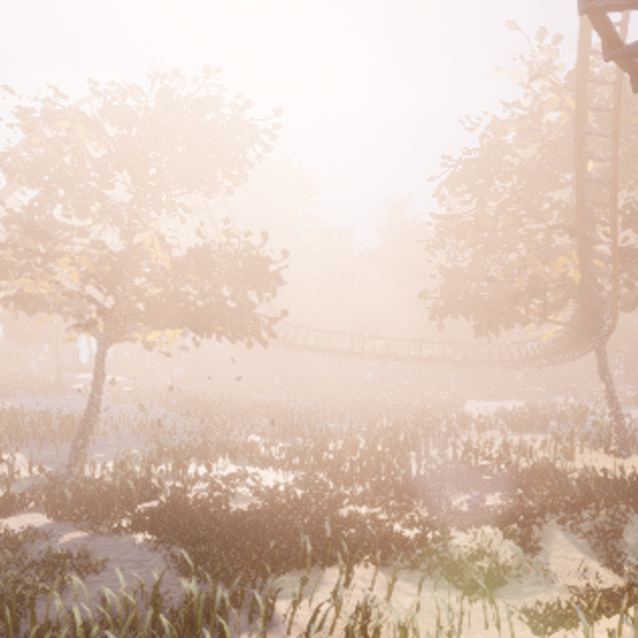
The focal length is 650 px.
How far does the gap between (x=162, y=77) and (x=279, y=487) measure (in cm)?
1581

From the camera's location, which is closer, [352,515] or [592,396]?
[352,515]

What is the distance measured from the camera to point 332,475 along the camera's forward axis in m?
25.7

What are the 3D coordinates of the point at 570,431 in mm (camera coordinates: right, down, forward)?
(14249, 6373, 34375)

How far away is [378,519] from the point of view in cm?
2035

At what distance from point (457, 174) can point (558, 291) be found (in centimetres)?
820

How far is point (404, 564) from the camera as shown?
15.4 meters

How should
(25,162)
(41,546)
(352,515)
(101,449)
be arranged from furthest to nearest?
(101,449) → (25,162) → (352,515) → (41,546)

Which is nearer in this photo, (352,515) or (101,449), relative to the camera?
(352,515)

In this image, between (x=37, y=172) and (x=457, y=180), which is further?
(x=457, y=180)

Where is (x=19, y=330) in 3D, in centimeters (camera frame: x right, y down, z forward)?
(-2337, 131, 5604)

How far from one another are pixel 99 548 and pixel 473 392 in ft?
162

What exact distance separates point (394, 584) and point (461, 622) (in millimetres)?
2644

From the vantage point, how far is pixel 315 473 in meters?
28.2

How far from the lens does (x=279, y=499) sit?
23.3m

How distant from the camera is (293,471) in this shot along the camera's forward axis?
26239mm

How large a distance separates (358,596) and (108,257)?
1429cm

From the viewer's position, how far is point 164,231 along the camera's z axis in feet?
206

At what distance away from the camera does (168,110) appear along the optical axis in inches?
975

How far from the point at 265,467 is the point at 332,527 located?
11044mm

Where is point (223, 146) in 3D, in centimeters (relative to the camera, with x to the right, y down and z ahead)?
(-327, -613, 2513)

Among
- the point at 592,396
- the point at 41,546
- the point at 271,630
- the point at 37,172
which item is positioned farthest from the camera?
the point at 592,396

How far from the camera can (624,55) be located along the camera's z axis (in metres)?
9.65
